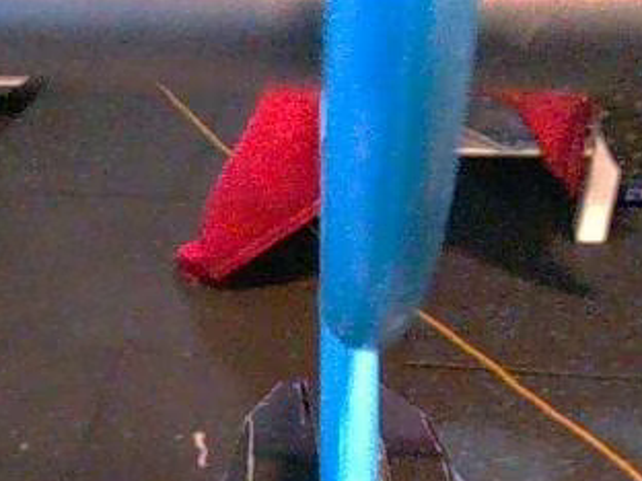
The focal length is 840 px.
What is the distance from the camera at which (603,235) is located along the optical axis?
1492mm

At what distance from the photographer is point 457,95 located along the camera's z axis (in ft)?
0.20

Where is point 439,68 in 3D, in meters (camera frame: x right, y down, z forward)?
(0.008, -0.012, 0.059)

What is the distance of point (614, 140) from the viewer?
1114 millimetres

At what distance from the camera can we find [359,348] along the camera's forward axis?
0.07 m

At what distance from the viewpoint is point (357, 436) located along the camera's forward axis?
7.1 centimetres

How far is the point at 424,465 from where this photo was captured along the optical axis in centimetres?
8.2

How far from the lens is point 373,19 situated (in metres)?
0.06

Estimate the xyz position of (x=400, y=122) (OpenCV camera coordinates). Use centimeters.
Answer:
(0.5, -0.8, 5.9)

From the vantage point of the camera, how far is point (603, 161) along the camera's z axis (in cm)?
141.3

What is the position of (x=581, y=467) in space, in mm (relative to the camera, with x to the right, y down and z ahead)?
(344, 304, 1123)

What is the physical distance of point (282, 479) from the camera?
7.7cm
